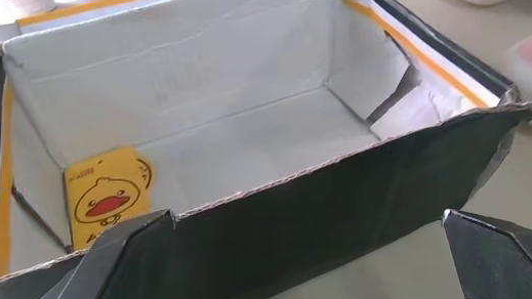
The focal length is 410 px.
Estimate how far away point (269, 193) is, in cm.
12.1
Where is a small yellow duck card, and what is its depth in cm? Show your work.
Pixel: (108, 194)
Endpoints: (68, 210), (153, 176)
Span in the image = sqrt((153 - 68)^2 + (210 - 176)^2) = 92 px
Actual span ≈ 4.8 cm
Distance = focal length * actual span / span in the image = 410 * 4.8 / 92 = 21.4 cm
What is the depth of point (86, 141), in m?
0.23
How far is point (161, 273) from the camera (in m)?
0.09
